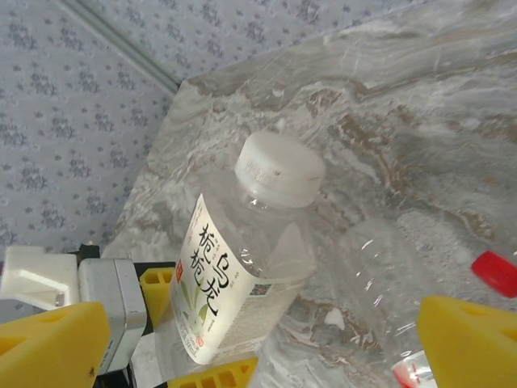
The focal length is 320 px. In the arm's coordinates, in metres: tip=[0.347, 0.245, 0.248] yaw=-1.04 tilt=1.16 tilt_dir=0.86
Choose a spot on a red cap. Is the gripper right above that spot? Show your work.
Red cap: at (494, 272)
Where the gripper would land: (414, 363)
Gap right in the picture ≈ 0.063 m
Gap up in the picture ≈ 0.052 m
Picture right, in the arm's axes = (cos(yaw), sin(yaw)) = (cos(-1.04), sin(-1.04)) = (0.506, -0.862)
Picture up, in the arm's axes = (-sin(yaw), cos(yaw)) = (0.862, 0.506)
Move = gap right × picture right + gap up × picture up = 0.063 × (0.506, -0.862) + 0.052 × (0.862, 0.506) = (0.077, -0.028) m
Goal = tip + move = (0.347, 0.245) + (0.077, -0.028) = (0.424, 0.217) m
Length of the move = √(0.077² + (-0.028)²) = 0.082 m
Lined up (within 0.02 m)? 0.082 ≥ 0.02, so no
